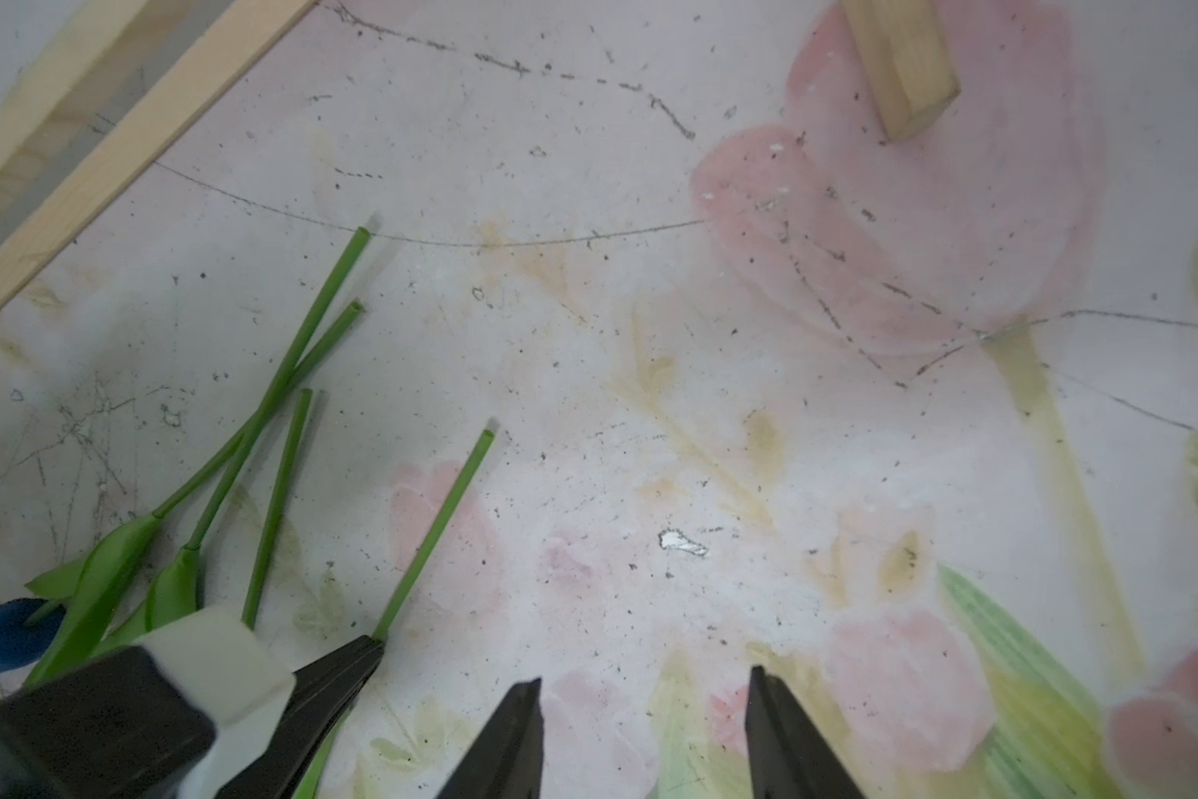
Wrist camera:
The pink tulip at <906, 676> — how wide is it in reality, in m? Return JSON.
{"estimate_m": 0.048}

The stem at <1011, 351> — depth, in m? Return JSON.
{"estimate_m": 0.150}

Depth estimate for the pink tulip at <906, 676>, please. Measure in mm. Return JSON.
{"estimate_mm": 176}

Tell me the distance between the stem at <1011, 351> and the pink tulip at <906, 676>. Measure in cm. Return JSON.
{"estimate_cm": 10.7}

